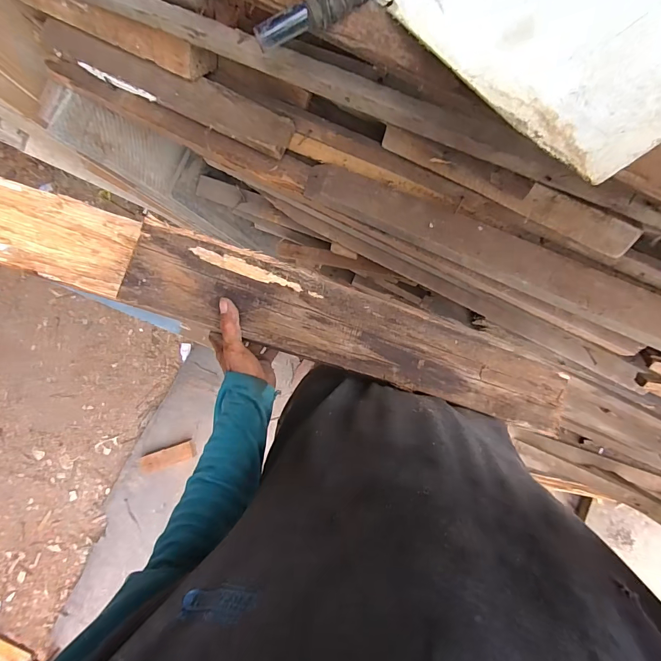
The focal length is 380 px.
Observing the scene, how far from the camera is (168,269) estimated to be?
1.536 ft

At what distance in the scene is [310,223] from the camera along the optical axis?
764mm

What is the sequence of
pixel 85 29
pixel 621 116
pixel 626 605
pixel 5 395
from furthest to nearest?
1. pixel 5 395
2. pixel 85 29
3. pixel 621 116
4. pixel 626 605

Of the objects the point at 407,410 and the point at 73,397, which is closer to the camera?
the point at 407,410

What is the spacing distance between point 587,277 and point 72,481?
177.9 cm

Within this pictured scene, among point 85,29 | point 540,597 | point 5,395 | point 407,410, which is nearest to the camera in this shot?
point 540,597

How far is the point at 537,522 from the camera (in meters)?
0.27

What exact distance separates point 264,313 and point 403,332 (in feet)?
0.69

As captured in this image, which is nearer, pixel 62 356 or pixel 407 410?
pixel 407 410

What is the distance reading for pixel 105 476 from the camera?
57.35 inches

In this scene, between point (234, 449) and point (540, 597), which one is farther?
point (234, 449)

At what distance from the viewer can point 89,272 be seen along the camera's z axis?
494mm

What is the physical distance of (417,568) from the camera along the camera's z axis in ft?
0.61

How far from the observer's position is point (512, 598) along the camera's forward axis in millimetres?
182

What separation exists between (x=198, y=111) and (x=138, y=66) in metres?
0.12

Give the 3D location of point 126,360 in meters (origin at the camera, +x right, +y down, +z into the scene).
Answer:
(-0.804, 0.113, 1.479)

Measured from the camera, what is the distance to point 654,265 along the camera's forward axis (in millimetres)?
517

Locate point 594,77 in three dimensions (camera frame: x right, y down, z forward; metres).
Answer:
(0.195, -0.188, 0.277)

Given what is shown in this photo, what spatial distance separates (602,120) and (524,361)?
0.43 meters

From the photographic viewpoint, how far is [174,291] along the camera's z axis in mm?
471

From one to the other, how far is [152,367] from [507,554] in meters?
1.47

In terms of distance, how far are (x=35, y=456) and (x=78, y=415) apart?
247 mm

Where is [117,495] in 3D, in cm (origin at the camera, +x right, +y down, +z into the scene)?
(-80.0, 61.5, 142.9)
